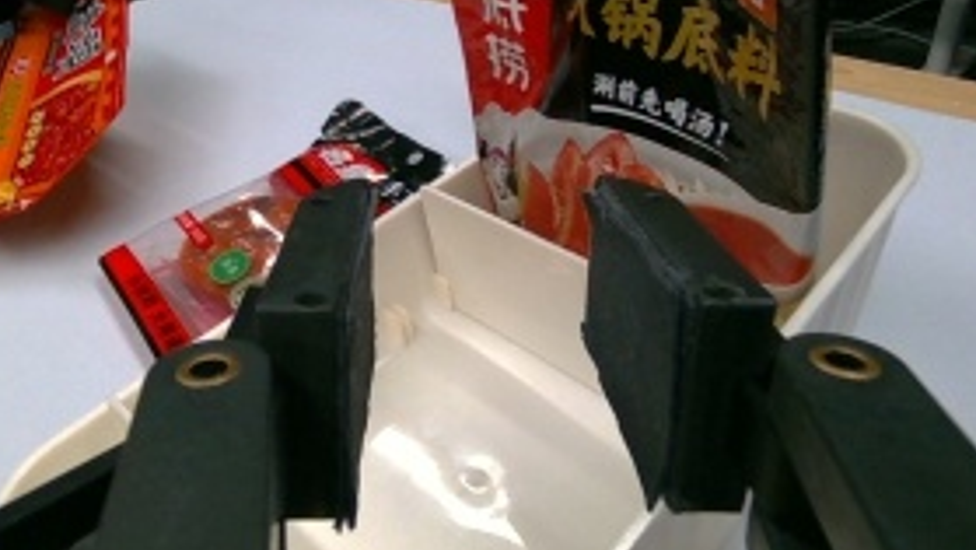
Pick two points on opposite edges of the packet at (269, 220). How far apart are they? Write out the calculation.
Physical span ≈ 15.2 cm
Endpoints: (130, 309), (405, 134)
Span in pixels = √((405 − 130)² + (309 − 134)²) = 326 px
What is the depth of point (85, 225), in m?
0.384
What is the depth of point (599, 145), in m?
0.209
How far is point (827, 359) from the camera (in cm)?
6.8
